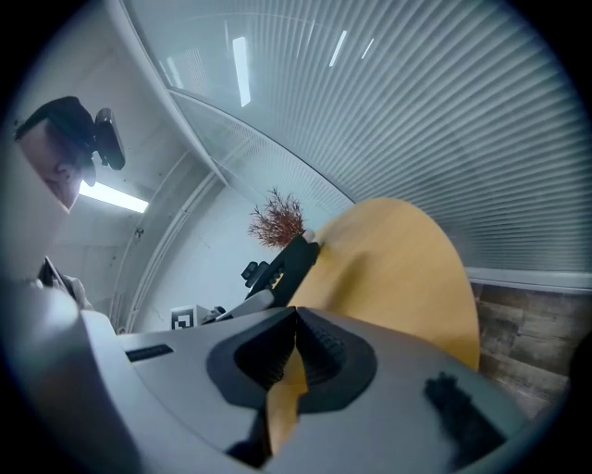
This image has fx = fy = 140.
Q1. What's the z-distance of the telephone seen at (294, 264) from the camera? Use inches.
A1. Approx. 8.7 inches.

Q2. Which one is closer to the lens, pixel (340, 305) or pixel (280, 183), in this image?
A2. Pixel (340, 305).

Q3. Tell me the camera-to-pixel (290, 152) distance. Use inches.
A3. Approx. 26.7 inches.

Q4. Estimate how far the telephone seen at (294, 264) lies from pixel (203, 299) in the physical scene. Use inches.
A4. Approx. 135.0 inches.

